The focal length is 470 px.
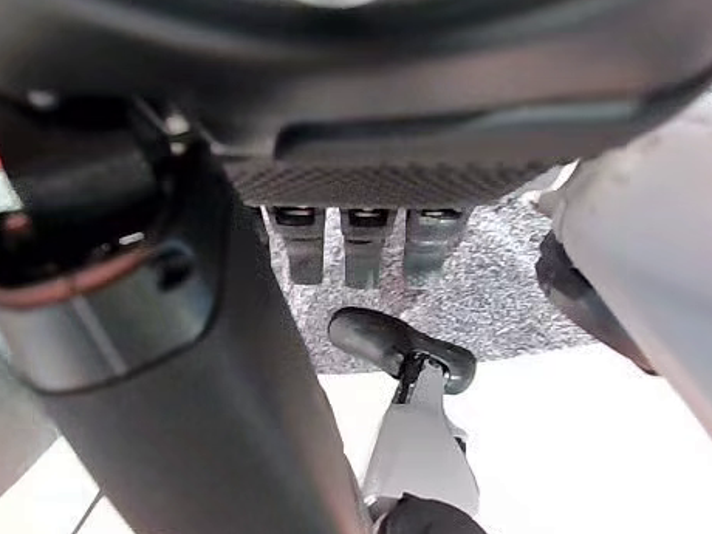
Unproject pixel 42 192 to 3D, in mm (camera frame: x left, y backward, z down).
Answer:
(35, -51, -8)

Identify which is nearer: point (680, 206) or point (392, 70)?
point (392, 70)

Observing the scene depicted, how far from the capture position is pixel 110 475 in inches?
2.46

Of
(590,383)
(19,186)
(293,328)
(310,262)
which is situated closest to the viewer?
(19,186)

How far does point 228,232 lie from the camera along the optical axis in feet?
0.204

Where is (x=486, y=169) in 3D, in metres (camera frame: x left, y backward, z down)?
(-0.019, -0.074, -0.014)

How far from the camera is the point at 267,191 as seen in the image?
0.274 ft

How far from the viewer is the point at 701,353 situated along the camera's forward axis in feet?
0.398

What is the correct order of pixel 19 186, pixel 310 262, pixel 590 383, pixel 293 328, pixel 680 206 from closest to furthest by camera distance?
pixel 19 186 → pixel 293 328 → pixel 680 206 → pixel 310 262 → pixel 590 383

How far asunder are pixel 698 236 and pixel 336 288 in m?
0.530

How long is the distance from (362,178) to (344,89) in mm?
32

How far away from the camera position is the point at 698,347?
0.123 m

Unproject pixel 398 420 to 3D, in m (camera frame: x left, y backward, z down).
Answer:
(-0.044, -0.478, 0.160)

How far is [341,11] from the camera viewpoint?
0.158ft

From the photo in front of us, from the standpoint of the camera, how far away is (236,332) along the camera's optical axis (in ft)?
0.201

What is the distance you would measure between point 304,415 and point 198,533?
2.5cm

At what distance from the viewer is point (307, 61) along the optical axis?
51 millimetres

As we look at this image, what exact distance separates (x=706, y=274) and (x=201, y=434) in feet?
0.413

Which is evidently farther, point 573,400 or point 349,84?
point 573,400

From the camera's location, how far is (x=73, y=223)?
5.2cm

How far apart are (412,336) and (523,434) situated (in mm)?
225

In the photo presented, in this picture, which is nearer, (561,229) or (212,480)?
(212,480)
